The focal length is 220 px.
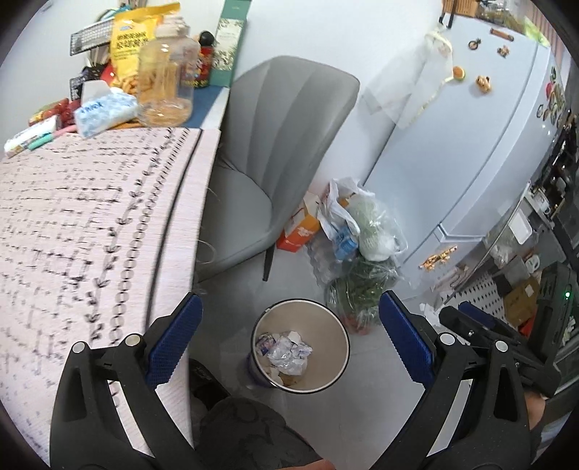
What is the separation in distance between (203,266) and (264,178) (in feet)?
1.231

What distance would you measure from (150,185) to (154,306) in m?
0.162

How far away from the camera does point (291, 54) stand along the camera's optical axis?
61.7 cm

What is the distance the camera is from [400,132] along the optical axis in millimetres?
828

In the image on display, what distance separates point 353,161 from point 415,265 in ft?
1.881

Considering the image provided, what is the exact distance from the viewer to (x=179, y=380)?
0.411 ft

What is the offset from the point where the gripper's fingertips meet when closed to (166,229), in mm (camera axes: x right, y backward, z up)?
(-128, -78, 37)

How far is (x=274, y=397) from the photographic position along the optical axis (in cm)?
69.2

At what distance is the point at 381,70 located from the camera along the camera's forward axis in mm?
675

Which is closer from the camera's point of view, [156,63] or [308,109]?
[156,63]

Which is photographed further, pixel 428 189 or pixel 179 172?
pixel 428 189

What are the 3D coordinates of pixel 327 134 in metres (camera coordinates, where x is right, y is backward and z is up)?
(0.085, -0.455, 0.215)

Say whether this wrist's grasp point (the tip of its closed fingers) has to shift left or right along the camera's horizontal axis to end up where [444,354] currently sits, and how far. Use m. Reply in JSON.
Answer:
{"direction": "right", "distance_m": 0.057}

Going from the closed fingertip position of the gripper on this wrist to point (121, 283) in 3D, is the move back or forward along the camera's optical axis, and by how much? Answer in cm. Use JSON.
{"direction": "forward", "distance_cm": 2.4}

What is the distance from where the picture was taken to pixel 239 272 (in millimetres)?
1016

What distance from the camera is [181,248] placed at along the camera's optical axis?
0.200 m

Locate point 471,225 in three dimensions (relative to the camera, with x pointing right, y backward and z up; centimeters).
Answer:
(70.7, -64.7, 2.5)

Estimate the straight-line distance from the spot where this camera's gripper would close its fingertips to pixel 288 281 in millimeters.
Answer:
956

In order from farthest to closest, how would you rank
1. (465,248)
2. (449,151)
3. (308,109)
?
(465,248), (449,151), (308,109)

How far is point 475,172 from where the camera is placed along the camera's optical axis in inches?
20.22

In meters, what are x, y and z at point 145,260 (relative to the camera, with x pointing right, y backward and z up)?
(-0.136, -0.178, -0.027)

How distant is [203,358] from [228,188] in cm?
65.4

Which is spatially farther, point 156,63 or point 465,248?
point 465,248

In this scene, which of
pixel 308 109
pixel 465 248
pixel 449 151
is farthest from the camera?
pixel 465 248

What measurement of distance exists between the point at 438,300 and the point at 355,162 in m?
1.063

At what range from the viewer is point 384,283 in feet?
2.671

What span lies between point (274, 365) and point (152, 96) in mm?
769
